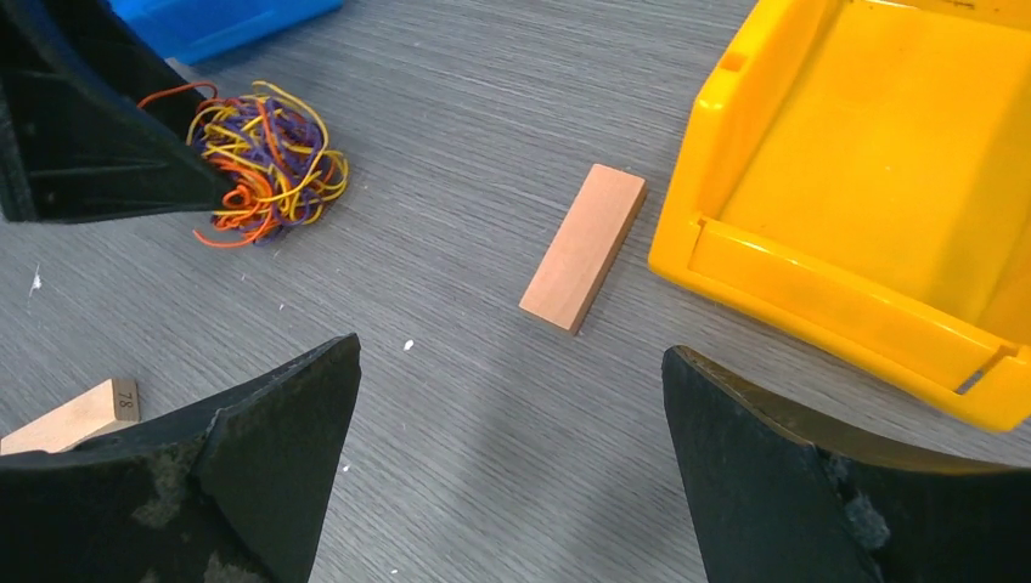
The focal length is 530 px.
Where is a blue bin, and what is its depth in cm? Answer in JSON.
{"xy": [191, 29], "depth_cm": 32.1}
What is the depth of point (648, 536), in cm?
19.7
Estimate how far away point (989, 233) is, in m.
0.20
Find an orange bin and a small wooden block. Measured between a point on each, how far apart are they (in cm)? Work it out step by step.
Orange bin: at (846, 227), depth ~ 21.0 cm
Small wooden block: at (563, 288), depth ~ 22.4 cm
Gap in the image plane ~ 11.6 cm
Depth gap = 22.4 - 21.0 = 1.4 cm
Total distance = sqrt(gap in the image plane**2 + depth gap**2) = sqrt(11.6**2 + 1.4**2) = 11.7 cm
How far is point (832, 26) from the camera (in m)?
0.24
